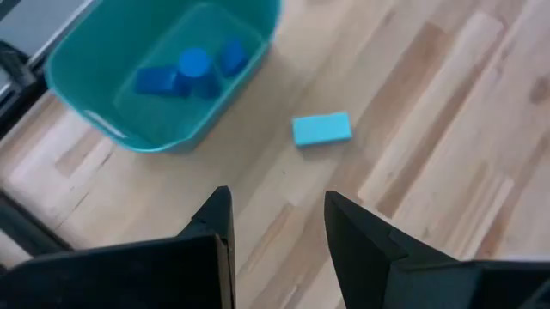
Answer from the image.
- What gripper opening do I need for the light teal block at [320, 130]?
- I'd say 3.2 cm.
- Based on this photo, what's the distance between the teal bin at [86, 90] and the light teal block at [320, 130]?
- 24.3 cm or so.
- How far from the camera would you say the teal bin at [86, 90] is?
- About 27.7 cm from the camera.
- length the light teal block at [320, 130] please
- Estimated 6.2 cm.
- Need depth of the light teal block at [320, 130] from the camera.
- Looks like 30.0 cm.
